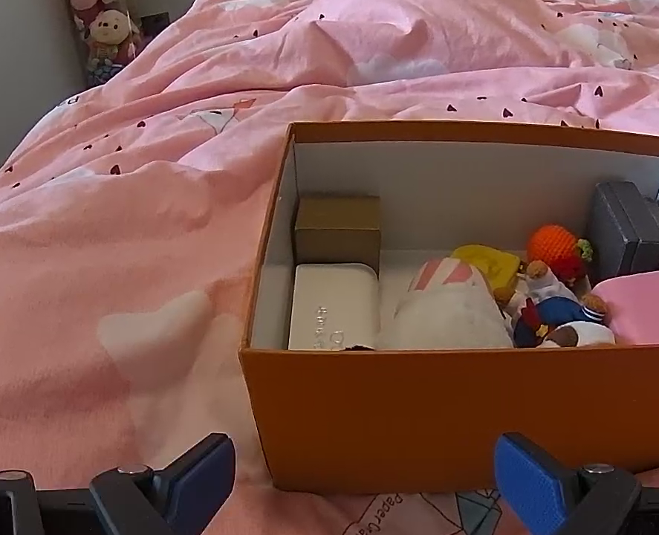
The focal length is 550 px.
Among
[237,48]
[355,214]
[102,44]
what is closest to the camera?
[355,214]

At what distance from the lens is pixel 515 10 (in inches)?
29.06

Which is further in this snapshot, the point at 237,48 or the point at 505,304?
the point at 237,48

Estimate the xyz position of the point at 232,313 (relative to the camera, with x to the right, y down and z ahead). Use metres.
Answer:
(-0.059, 0.027, 0.329)

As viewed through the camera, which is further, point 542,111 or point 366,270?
point 542,111

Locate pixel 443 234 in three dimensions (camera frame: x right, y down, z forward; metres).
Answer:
(0.091, -0.027, 0.435)

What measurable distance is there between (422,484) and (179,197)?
0.909ft

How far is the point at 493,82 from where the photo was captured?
2.129 feet

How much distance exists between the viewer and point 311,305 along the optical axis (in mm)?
362

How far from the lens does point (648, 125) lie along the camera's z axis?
0.456m

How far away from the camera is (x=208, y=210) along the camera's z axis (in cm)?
42.8

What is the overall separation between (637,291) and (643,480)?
0.388ft

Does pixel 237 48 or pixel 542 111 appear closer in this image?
pixel 542 111

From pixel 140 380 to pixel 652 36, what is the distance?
1.029m

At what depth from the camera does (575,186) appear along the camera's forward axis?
396 mm

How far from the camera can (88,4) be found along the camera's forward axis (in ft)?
5.975

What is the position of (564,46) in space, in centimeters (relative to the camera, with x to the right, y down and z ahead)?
(32.4, -31.8, 68.7)

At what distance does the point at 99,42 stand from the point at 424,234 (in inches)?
77.43

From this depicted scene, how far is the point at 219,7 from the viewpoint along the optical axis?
1024 mm

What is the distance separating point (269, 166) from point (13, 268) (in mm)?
267

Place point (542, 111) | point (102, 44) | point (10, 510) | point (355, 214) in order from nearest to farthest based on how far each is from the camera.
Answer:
1. point (10, 510)
2. point (355, 214)
3. point (542, 111)
4. point (102, 44)

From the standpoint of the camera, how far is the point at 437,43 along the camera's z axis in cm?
69.7

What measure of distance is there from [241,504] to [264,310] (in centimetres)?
9.6
